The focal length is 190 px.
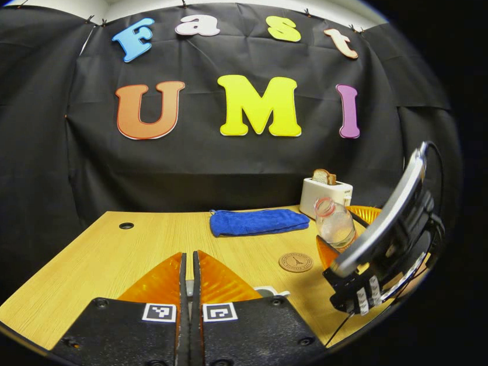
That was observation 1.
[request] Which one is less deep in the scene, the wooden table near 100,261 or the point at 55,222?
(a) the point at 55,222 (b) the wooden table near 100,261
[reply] (b) the wooden table near 100,261
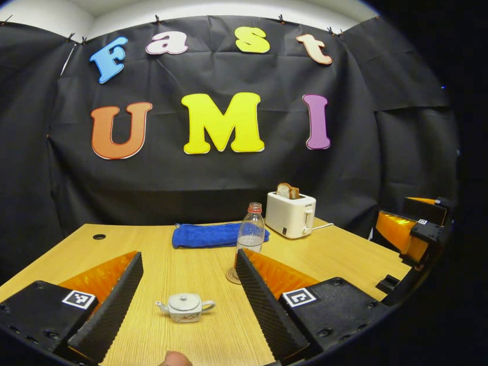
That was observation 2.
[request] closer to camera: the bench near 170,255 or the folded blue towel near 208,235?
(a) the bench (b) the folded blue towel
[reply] (a) the bench
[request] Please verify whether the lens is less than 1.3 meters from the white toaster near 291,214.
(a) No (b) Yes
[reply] (b) Yes
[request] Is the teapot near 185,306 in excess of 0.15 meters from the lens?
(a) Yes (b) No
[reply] (a) Yes
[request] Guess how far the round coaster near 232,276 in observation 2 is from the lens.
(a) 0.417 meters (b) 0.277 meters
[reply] (a) 0.417 meters
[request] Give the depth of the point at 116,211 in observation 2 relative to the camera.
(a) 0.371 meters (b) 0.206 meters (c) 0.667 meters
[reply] (c) 0.667 meters
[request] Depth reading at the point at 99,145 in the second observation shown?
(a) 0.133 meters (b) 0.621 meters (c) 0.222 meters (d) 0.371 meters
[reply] (b) 0.621 meters
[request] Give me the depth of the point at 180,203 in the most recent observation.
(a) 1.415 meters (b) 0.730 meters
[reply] (b) 0.730 meters
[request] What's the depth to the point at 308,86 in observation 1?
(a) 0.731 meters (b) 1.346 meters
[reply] (a) 0.731 meters
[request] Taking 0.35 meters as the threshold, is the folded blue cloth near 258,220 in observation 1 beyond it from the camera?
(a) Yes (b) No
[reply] (a) Yes
